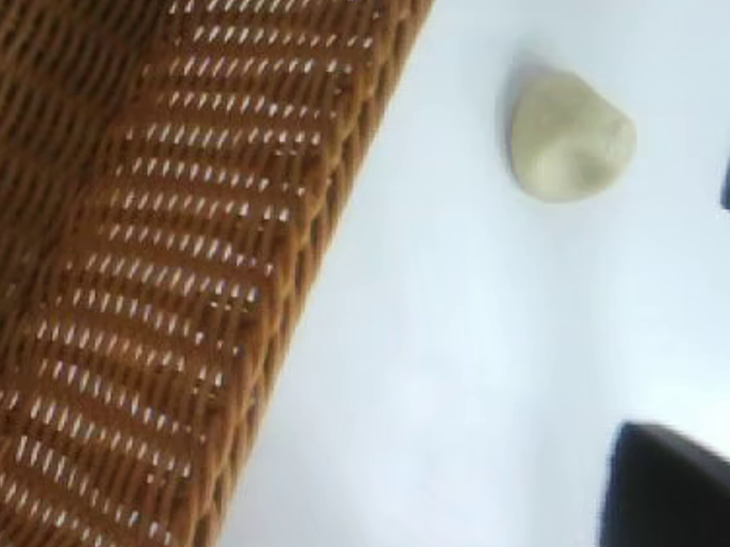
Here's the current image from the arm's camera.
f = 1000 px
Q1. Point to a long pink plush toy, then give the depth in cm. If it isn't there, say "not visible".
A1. not visible

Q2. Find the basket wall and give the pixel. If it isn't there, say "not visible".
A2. x=208, y=233

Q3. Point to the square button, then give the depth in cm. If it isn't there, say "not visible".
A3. not visible

